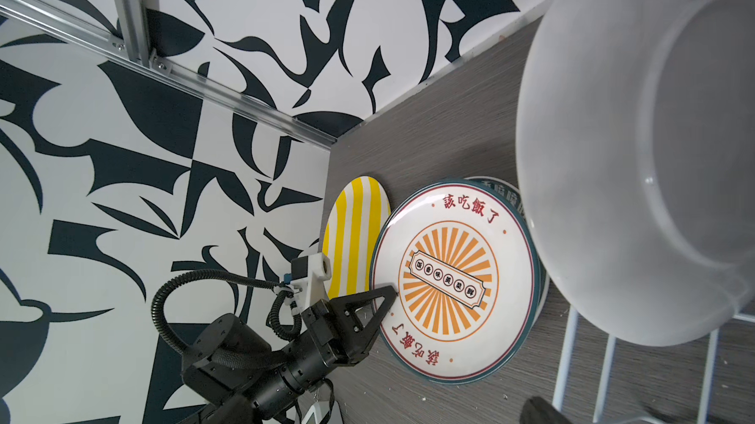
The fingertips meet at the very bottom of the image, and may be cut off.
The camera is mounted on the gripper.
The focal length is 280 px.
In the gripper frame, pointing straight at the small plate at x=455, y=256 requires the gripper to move down.
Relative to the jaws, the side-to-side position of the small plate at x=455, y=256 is 63 mm right.
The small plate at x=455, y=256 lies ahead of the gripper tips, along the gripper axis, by 213 mm.
